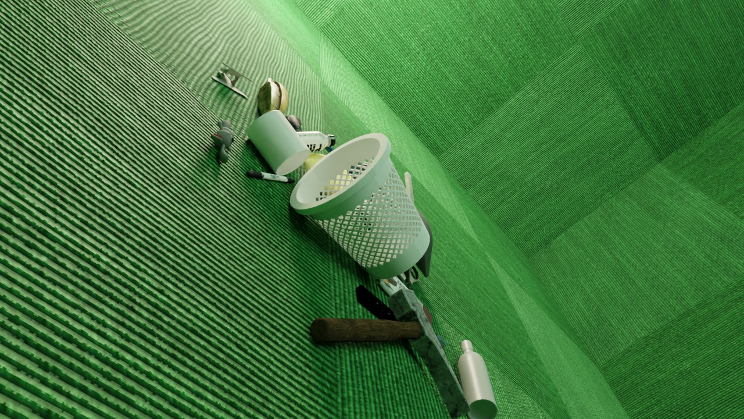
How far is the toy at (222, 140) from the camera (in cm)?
81.9
